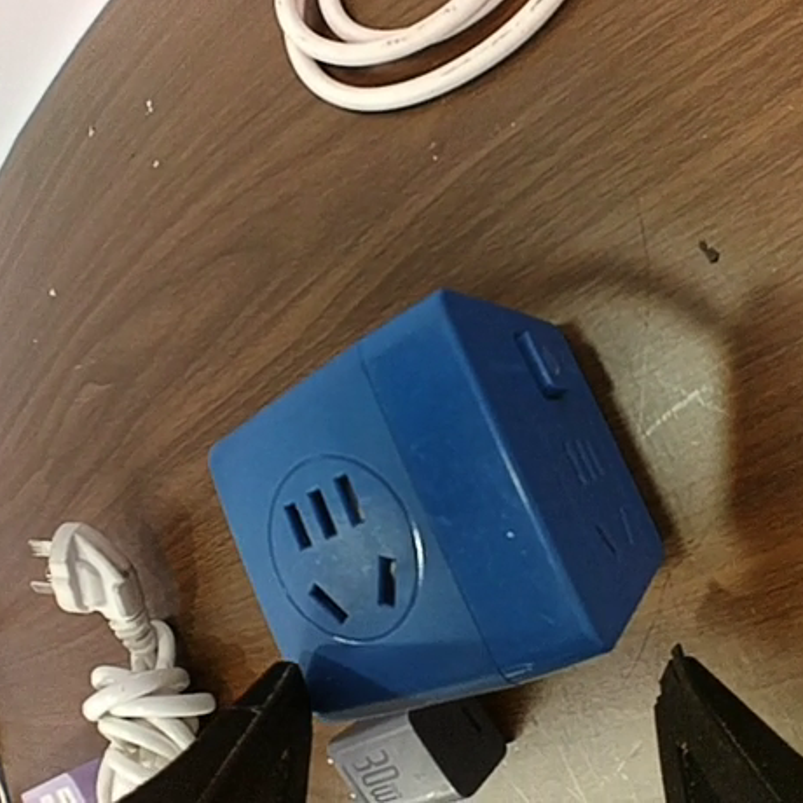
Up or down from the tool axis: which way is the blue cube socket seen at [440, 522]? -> Up.
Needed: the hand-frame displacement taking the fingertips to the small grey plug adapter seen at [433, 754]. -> Left by 11 millimetres, then down by 42 millimetres, then forward by 12 millimetres.
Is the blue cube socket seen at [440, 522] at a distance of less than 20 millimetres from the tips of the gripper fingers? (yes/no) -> No.
